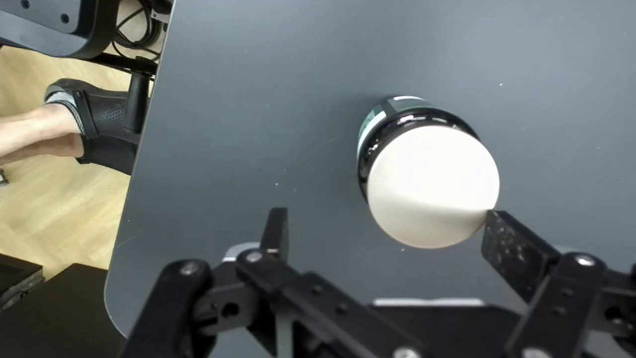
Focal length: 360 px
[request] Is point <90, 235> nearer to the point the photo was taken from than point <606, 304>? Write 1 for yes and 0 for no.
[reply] 0
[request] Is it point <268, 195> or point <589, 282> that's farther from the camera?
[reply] Point <268, 195>
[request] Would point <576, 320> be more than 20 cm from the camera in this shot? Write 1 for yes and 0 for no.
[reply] 0
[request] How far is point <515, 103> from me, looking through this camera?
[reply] 25.7 cm
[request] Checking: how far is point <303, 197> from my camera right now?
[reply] 29.3 cm
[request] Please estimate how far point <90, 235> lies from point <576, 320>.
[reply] 138.8 cm
